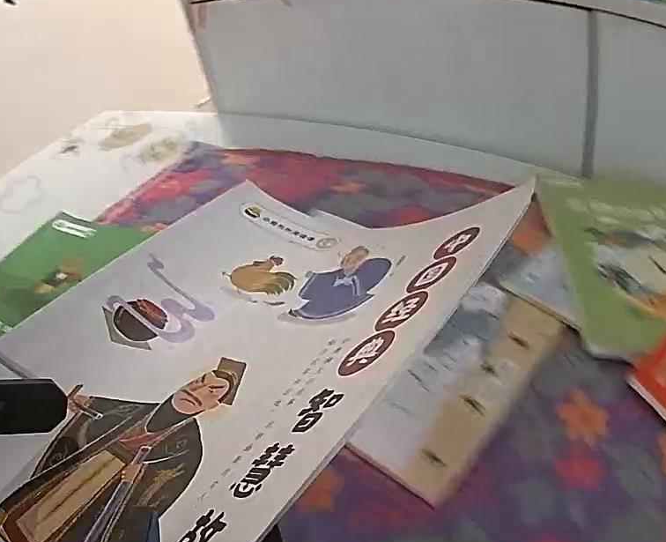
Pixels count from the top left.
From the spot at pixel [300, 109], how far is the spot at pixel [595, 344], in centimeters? ~48.0cm
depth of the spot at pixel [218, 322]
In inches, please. ~6.9in
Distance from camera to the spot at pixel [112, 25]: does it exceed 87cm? Yes
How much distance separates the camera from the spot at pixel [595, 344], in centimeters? ~30.5cm
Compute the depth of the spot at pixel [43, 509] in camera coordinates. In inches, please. ~5.3in
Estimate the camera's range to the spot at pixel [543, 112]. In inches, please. ~19.8in
